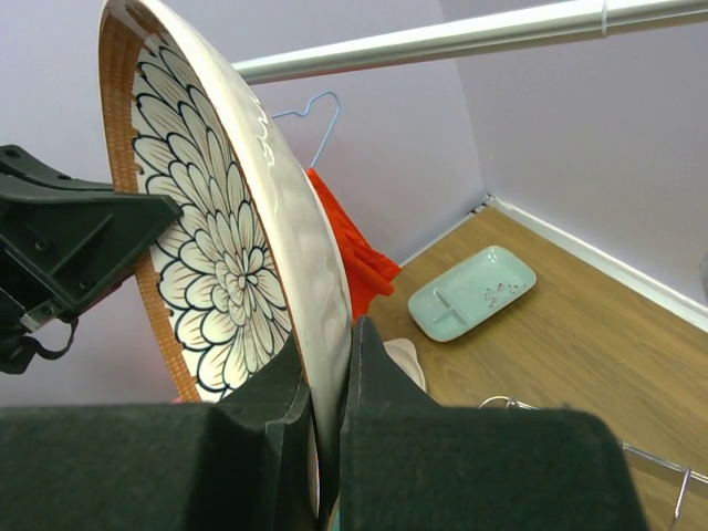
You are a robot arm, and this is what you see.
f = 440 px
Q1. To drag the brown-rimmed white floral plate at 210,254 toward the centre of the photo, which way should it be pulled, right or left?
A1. right

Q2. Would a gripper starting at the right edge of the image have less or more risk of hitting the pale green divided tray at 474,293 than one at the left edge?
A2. more

